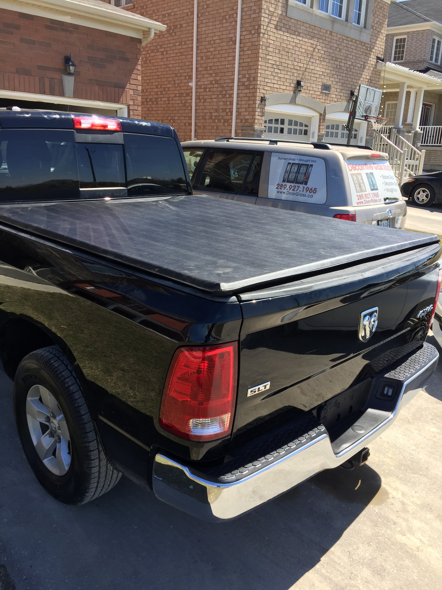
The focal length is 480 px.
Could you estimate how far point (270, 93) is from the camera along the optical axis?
13.1 metres

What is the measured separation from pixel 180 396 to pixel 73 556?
47.4 inches

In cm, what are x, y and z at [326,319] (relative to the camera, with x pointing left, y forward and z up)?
(-47, 213, -11)

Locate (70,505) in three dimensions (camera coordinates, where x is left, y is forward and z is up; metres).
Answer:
(0.84, 2.70, -1.18)

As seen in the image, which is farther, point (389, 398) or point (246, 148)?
point (246, 148)

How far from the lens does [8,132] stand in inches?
129

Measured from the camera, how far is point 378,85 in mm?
17375

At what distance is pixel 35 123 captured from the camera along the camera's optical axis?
3402mm

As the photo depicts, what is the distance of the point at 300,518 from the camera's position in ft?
9.02

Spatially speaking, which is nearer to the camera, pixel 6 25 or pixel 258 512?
pixel 258 512

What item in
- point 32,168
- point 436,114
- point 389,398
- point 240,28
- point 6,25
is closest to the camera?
point 389,398

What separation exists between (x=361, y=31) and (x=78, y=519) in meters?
16.9

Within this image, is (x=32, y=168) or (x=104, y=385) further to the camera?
(x=32, y=168)

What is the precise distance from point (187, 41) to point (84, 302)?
46.2ft

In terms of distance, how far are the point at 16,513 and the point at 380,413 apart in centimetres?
206

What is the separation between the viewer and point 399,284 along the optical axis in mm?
2551

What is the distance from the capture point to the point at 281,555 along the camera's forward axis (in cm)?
248

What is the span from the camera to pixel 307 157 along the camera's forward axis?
592 centimetres

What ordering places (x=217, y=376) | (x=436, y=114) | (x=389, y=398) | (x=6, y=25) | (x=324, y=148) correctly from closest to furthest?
(x=217, y=376) < (x=389, y=398) < (x=324, y=148) < (x=6, y=25) < (x=436, y=114)

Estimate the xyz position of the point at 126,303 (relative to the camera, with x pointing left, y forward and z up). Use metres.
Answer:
(0.39, 2.00, -0.04)

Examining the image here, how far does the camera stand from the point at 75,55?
9172 millimetres

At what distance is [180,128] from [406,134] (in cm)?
1161

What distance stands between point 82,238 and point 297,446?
1.43 metres
